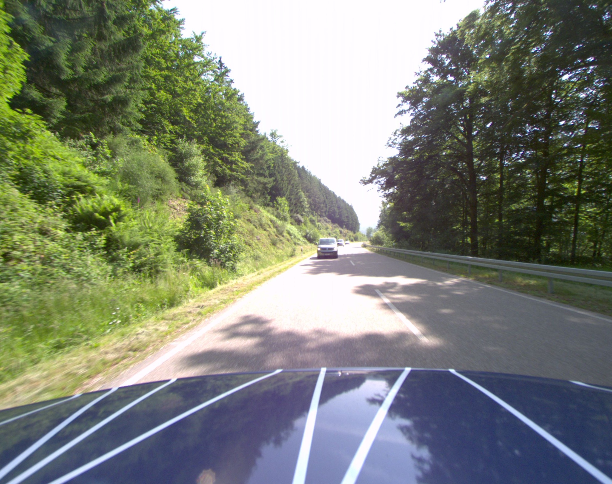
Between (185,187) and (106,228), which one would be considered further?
(185,187)

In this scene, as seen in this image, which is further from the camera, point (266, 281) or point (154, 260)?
point (266, 281)

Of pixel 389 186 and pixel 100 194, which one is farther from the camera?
pixel 389 186

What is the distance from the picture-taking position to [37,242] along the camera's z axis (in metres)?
6.77

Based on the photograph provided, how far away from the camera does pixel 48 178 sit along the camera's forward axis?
7872 millimetres

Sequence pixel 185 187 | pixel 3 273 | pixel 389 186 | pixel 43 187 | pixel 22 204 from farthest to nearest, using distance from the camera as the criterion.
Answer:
1. pixel 389 186
2. pixel 185 187
3. pixel 43 187
4. pixel 22 204
5. pixel 3 273

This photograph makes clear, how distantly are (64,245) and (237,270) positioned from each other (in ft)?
21.6

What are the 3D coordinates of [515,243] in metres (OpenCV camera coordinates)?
(21.37, 0.16, 23.64)

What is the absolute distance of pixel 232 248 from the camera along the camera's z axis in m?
12.6

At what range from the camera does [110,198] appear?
400 inches

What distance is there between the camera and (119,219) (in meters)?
8.63

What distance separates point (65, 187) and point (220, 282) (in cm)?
565

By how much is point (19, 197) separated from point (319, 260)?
16686 millimetres

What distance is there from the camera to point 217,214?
37.2ft

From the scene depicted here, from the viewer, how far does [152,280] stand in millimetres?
7954

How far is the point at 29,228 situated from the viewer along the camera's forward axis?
6.63 meters

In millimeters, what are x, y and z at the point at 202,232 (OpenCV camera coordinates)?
(-4399, -422, 11171)

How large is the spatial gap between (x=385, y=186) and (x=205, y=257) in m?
25.0

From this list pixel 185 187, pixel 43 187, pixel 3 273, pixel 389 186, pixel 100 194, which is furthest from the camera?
pixel 389 186

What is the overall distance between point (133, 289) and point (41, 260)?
1901 mm

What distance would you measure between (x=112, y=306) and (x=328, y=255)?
18.6 metres

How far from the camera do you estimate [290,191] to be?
6836 centimetres

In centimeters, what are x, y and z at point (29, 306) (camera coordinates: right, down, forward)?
(-524, 124, 519)
